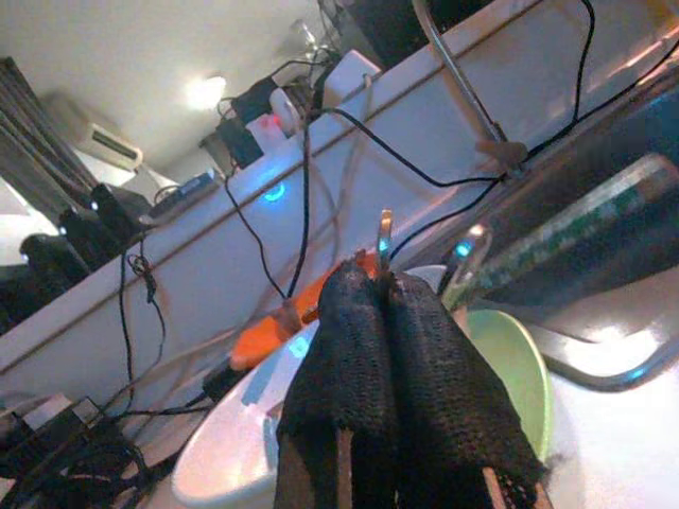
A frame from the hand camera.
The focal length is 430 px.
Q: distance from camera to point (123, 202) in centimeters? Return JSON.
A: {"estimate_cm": 60.4}
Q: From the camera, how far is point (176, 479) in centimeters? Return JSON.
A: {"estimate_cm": 19.2}
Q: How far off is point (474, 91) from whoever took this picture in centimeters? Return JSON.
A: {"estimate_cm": 56.4}
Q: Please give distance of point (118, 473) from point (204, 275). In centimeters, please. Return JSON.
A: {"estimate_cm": 24.8}
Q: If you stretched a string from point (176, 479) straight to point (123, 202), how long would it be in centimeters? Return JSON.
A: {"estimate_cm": 50.7}
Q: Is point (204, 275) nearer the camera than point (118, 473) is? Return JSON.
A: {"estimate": false}
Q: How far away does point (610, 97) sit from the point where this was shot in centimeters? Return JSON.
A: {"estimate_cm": 61.3}
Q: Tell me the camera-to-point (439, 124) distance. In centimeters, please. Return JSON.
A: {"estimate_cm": 59.5}
